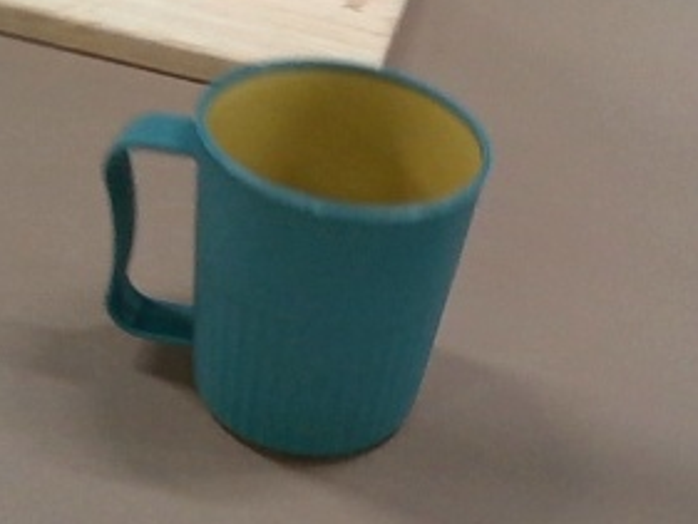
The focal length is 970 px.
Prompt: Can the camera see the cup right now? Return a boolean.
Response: true

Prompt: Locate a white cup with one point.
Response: I can't spot any white cup.

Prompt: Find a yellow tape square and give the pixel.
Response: I don't see a yellow tape square.

